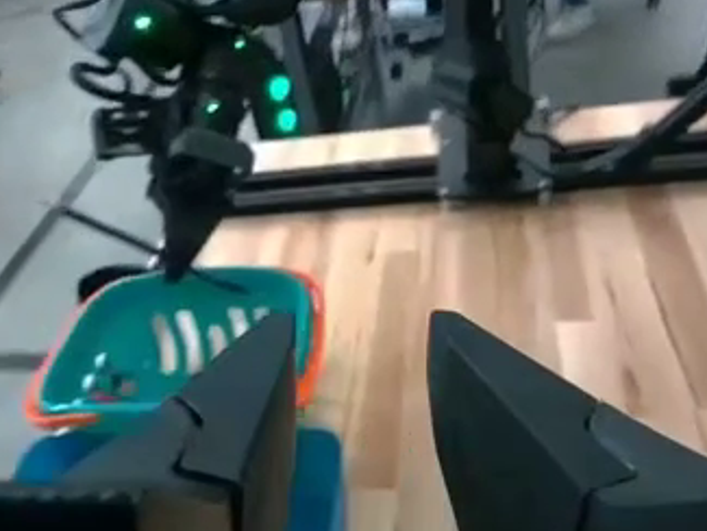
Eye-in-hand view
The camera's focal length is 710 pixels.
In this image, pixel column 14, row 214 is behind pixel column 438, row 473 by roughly 2.2 meters.
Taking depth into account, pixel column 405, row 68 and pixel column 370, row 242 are 2.2 meters apart.
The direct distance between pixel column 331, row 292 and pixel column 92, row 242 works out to 2.0 meters.
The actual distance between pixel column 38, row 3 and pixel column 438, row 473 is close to 5.6 meters.
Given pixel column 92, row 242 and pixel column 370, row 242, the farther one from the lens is pixel column 92, row 242.
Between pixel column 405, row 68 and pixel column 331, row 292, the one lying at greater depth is pixel column 405, row 68.
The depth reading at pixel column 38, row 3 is 5.1 meters.
